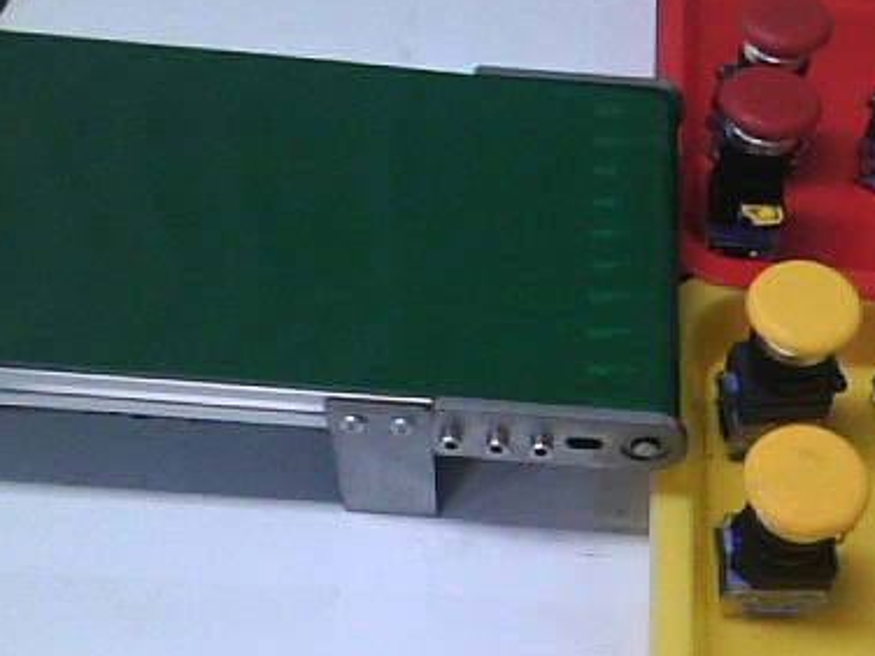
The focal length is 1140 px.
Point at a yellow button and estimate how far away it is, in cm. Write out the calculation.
Location: (804, 473)
Opposite edges: (794, 424), (818, 540)
Apparent size = √((818 − 794)² + (540 − 424)²) = 118 px
True size ≈ 3.7 cm
Depth = focal length × true size / apparent size = 1140 × 3.7 / 118 = 35.7 cm
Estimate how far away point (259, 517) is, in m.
0.407
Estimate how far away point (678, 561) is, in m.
0.376
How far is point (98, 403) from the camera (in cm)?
35.9
